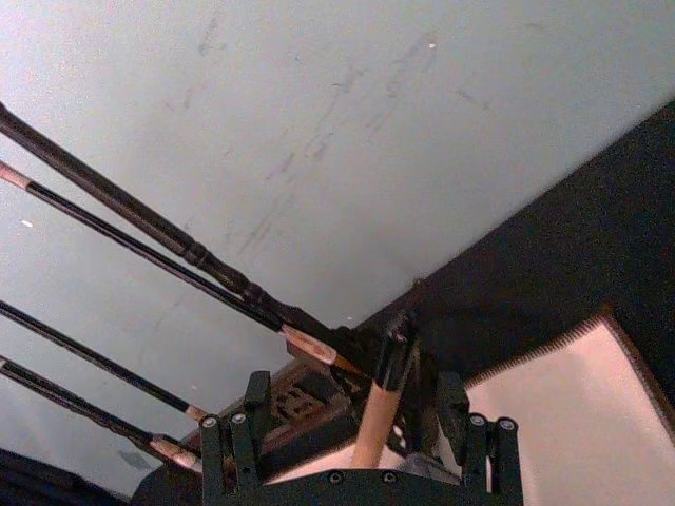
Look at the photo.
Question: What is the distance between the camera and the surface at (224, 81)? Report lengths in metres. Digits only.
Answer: 0.335

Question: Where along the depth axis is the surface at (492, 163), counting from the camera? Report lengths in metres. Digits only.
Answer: 0.348

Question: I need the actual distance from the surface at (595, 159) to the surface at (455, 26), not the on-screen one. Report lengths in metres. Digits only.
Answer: 0.149

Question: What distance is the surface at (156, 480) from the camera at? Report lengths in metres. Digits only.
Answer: 0.768

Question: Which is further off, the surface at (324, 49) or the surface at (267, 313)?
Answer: surface at (324, 49)

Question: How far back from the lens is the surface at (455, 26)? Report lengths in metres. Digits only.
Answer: 0.291

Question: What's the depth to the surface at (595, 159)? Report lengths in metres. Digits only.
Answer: 0.320

